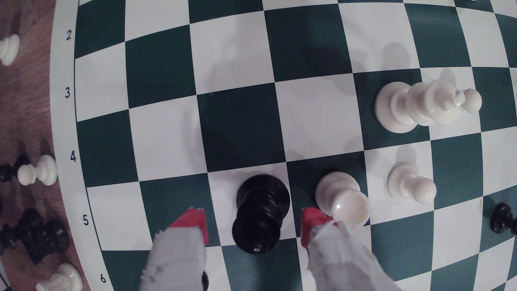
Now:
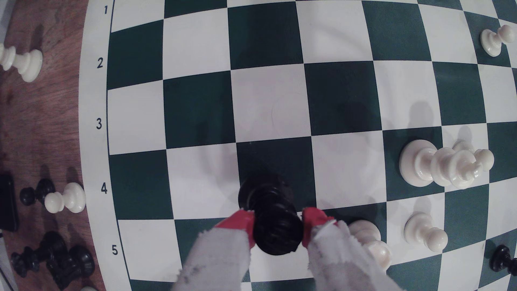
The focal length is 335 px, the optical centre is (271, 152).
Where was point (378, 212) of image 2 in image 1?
[355, 163]
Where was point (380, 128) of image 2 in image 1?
[350, 71]
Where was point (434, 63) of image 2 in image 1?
[406, 5]
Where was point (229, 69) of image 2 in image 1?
[187, 23]
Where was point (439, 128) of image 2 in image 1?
[418, 70]
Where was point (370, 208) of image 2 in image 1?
[346, 158]
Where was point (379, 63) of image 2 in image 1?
[345, 5]
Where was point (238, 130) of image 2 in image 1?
[199, 83]
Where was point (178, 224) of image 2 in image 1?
[143, 186]
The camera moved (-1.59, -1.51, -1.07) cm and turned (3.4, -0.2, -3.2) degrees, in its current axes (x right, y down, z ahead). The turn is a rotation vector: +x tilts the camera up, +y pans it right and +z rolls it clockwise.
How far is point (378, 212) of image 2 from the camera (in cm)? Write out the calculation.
In image 1: (355, 163)
Lens distortion: too large to triangulate
Depth by eye ≈ 16.3 cm
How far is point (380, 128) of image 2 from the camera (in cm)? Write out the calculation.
In image 1: (350, 71)
Lens distortion: too large to triangulate
Depth by eye ≈ 16.3 cm
